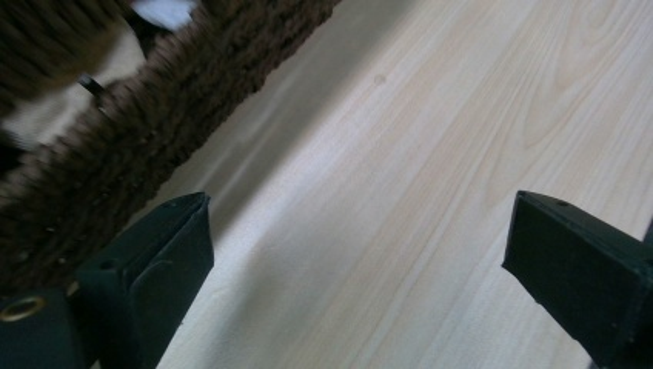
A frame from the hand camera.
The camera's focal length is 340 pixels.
- Guess how far the basket wall @ (114, 146) is from the lens.
- ~10.1 centimeters
- Could you estimate how far the spot at pixel (445, 352) is from the camera?
- ~14.1 centimeters
- Guess how far the spot at pixel (545, 120) is from the lens.
- ~17.6 centimeters
